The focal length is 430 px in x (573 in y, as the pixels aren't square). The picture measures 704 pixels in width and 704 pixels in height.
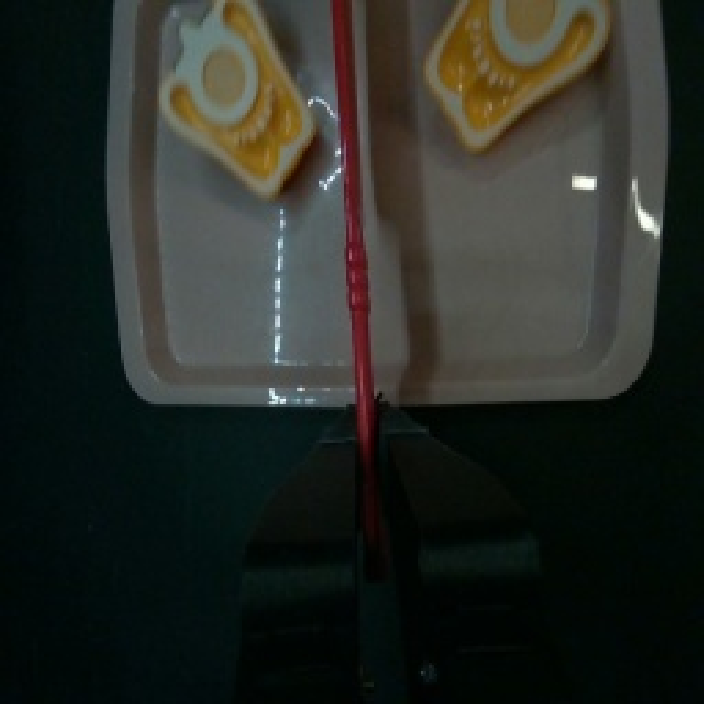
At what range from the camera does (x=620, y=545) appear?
15.5 cm

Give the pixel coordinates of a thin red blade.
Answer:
(353, 251)

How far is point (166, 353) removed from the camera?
0.186 metres

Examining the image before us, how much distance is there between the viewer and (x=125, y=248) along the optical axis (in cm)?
18.0

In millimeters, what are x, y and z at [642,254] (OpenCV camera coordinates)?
(96, -25, 142)

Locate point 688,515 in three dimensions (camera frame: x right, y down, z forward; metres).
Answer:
(0.118, 0.042, 0.150)

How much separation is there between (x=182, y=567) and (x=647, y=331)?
20.0cm

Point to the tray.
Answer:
[496, 279]

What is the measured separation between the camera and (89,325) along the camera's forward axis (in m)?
0.197

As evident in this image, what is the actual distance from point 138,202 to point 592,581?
211 millimetres

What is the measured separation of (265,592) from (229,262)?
0.133 metres

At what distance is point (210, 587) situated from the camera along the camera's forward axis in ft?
0.632

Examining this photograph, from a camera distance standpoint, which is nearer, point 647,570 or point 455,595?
point 455,595

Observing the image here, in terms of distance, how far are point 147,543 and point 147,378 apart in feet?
0.198

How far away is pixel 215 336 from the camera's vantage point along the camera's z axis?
0.608 ft

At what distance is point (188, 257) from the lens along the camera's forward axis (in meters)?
0.186

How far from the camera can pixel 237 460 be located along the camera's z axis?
186mm

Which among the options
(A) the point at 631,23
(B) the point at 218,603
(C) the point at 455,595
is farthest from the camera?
(B) the point at 218,603

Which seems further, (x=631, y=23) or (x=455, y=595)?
(x=631, y=23)
